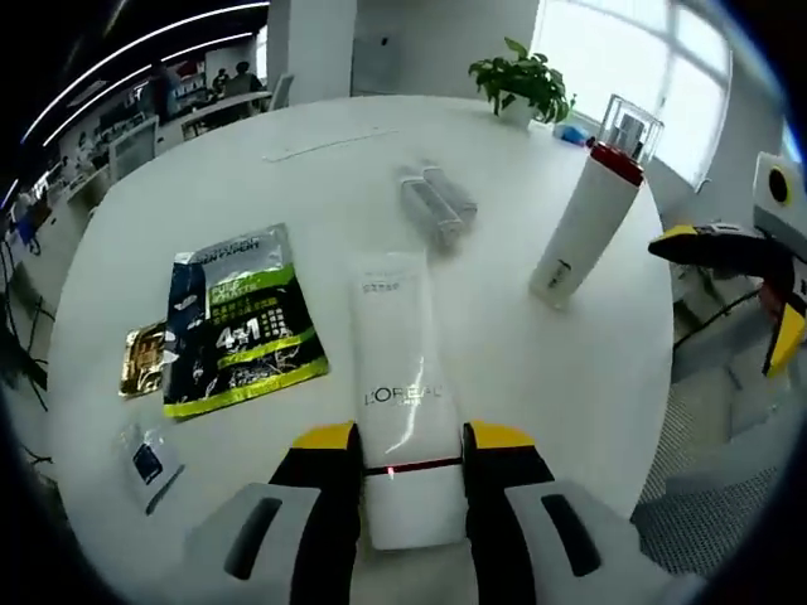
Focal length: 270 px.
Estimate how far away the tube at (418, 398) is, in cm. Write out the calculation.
True size ≈ 4.0 cm
Endpoints: (360, 403), (451, 396)
Apparent size = √((451 − 360)² + (403 − 396)²) = 91 px
Depth = focal length × true size ÷ apparent size = 270 × 4.0 ÷ 91 = 11.9 cm
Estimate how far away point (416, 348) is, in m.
0.131
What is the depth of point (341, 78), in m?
2.098
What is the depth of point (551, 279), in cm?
18.3
